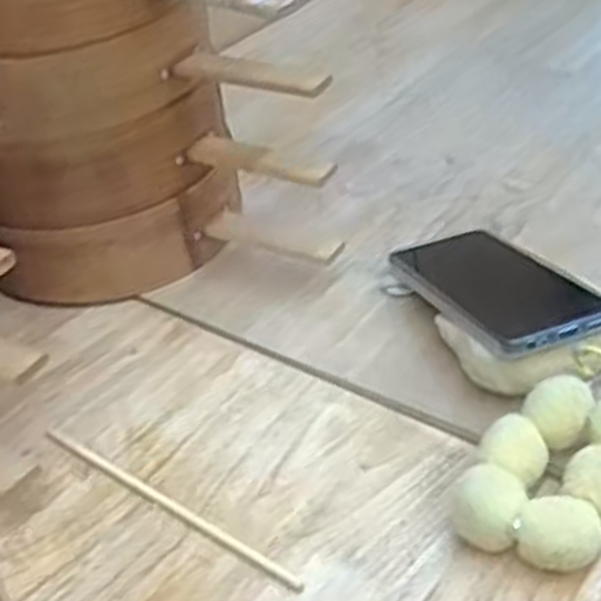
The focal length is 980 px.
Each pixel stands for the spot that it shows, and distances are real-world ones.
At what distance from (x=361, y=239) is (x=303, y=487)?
24.4cm

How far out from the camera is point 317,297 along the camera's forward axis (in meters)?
0.664

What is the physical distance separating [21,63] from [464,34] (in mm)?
535

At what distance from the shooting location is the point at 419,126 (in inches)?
32.46

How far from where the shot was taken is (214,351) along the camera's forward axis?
0.627m

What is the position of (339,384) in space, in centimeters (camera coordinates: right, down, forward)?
(2.4, 5.0, 58.5)

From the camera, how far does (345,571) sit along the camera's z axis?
0.486 metres

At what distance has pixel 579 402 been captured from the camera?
507 mm

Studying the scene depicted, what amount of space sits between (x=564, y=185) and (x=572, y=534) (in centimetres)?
33.6

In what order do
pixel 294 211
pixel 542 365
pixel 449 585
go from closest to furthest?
1. pixel 449 585
2. pixel 542 365
3. pixel 294 211

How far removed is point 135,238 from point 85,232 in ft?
0.105

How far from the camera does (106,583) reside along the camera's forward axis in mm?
497

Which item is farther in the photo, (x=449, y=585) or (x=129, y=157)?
(x=129, y=157)

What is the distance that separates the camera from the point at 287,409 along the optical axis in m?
0.575

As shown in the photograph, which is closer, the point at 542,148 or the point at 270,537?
the point at 270,537

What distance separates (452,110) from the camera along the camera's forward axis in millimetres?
849

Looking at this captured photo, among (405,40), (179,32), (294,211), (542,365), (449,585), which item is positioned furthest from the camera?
(405,40)

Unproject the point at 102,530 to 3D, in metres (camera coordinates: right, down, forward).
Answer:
(-0.104, 0.121, 0.524)

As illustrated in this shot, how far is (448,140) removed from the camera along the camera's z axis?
0.802 meters

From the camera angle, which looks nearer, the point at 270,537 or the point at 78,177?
the point at 270,537

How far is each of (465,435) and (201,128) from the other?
0.278m

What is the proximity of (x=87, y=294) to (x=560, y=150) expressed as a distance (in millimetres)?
387

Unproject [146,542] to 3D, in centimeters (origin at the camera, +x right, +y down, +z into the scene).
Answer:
(-8.0, 12.5, 51.4)
